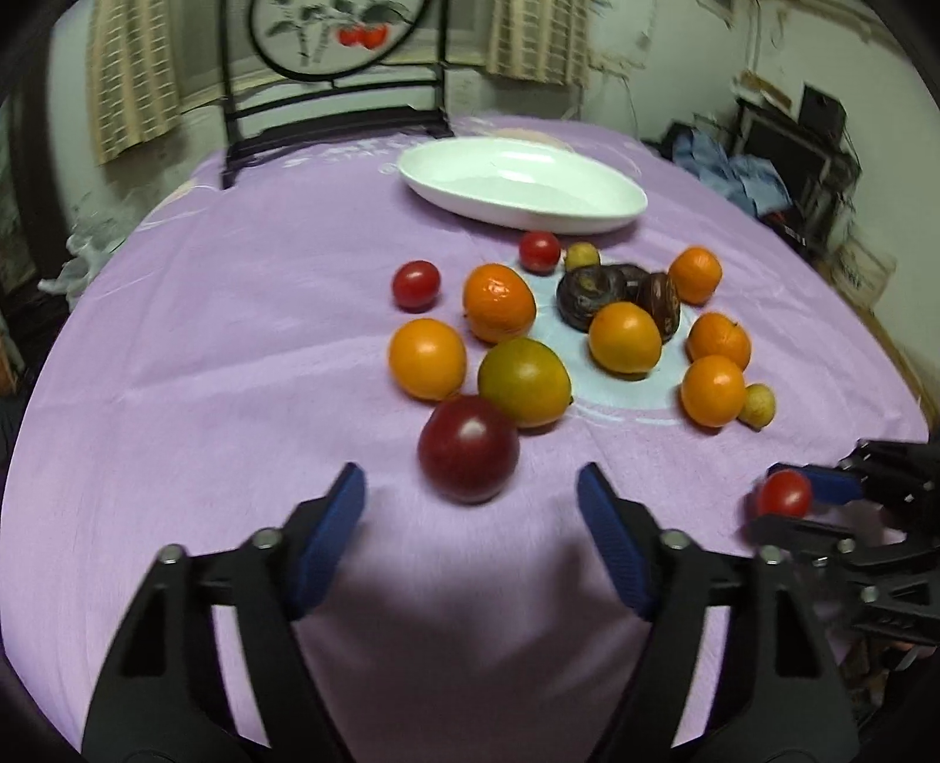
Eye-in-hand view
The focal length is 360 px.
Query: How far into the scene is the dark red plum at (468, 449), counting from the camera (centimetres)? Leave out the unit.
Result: 11.8
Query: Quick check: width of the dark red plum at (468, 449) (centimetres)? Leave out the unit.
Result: 3.5
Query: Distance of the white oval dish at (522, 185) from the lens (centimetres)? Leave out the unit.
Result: 35.6
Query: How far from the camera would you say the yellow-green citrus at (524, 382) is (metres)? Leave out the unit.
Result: 0.142
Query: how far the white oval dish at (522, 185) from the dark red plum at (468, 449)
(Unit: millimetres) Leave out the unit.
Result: 337
